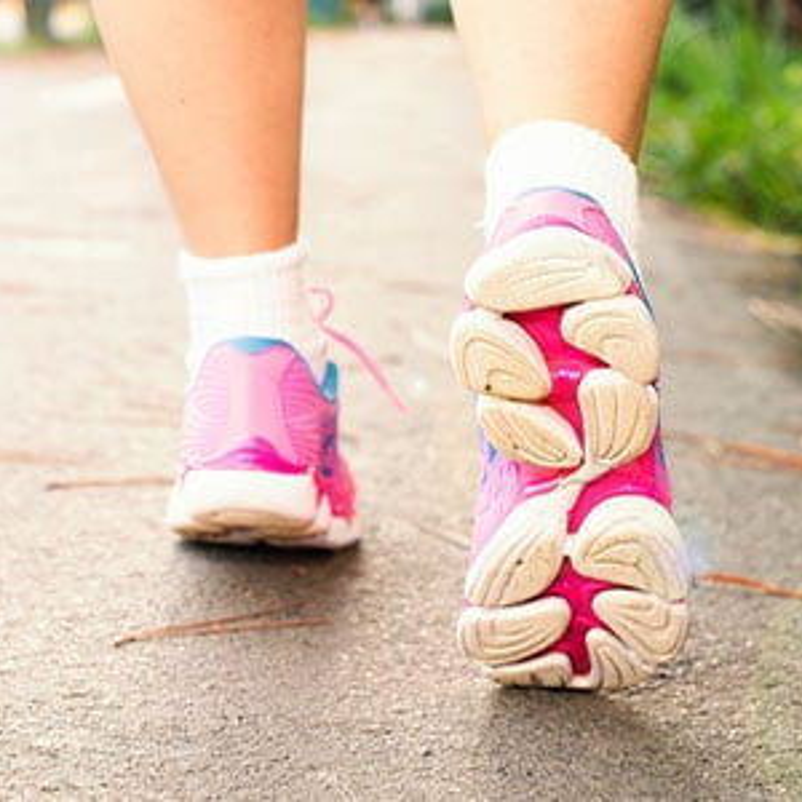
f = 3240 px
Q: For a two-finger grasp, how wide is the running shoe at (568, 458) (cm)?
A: 7.9 cm wide.
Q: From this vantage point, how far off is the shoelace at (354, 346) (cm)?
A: About 182.2 cm.
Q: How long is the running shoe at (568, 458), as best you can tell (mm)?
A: That's around 231 mm.
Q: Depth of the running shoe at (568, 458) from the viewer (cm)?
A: Looks like 149.8 cm.
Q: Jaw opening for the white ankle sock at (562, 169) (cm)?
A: About 7.1 cm.
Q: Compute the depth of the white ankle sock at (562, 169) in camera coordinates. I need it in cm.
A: About 153.3 cm from the camera.
